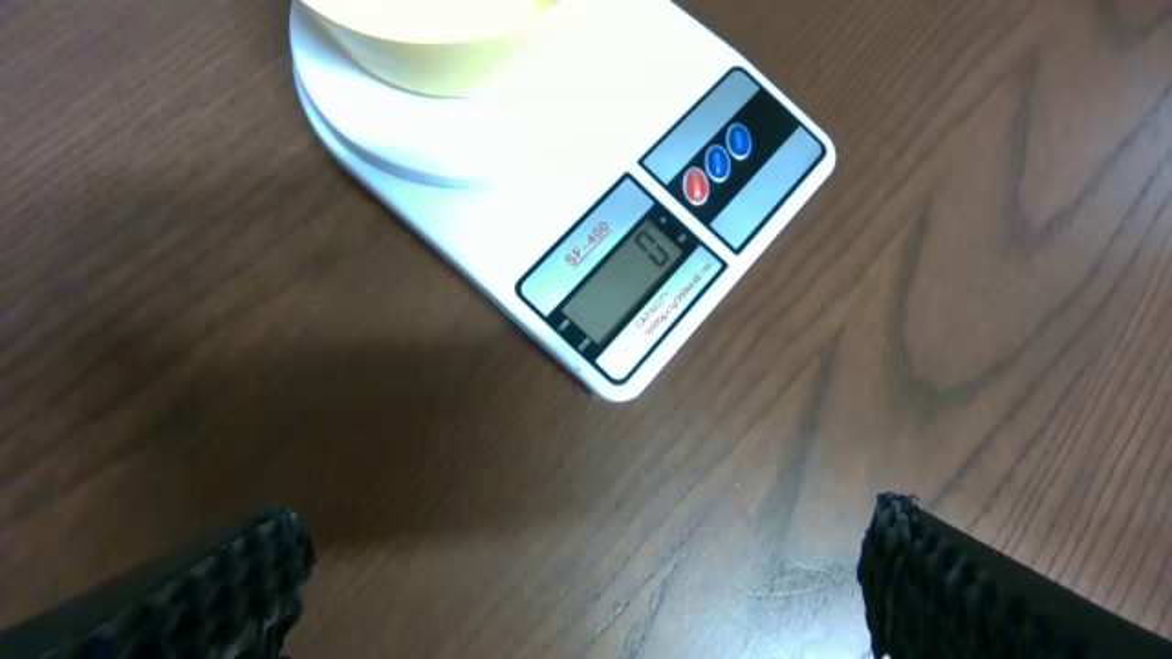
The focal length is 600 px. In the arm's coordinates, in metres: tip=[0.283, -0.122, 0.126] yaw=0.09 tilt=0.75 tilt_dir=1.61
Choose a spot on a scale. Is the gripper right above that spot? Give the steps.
Scale: at (605, 182)
Where the gripper would land: (566, 524)
Offset right in the image ≈ 0.012 m
Offset up in the image ≈ 0.130 m
Image right, in the arm's axes = (cos(yaw), sin(yaw)) = (cos(0.09), sin(0.09)) = (0.996, 0.090)
Image up, in the arm's axes = (-sin(yaw), cos(yaw)) = (-0.090, 0.996)
Move = offset right × image right + offset up × image up = 0.012 × (0.996, 0.090) + 0.130 × (-0.090, 0.996) = (0.000, 0.131) m
New position = tip + move = (0.283, -0.122) + (0.000, 0.131) = (0.283, 0.009) m
Distance to move = √(0.000² + 0.131²) = 0.131 m
Lined up (within 0.02 m)? 0.131 ≥ 0.02, so no
